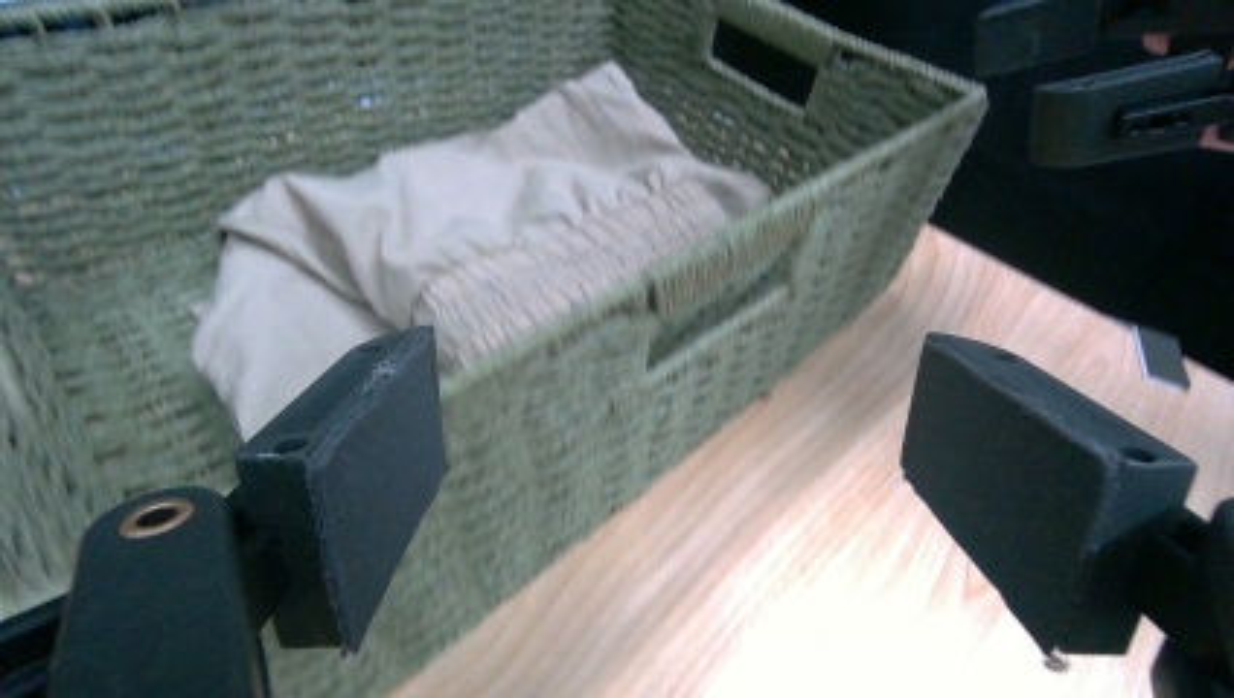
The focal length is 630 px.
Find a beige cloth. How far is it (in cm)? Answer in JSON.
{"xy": [519, 207], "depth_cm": 34.9}
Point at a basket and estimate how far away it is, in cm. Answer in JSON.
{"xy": [173, 97], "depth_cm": 28.6}
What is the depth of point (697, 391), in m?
0.242
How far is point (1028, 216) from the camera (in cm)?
108.0
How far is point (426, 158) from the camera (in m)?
0.362
